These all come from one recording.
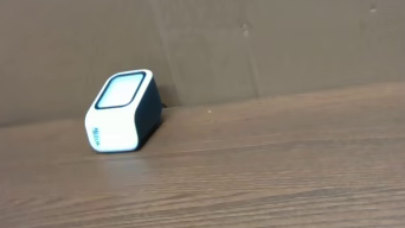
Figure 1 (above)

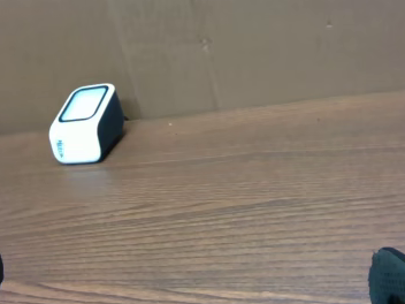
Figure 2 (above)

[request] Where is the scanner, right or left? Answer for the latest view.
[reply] Left
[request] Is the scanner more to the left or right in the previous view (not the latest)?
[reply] Left
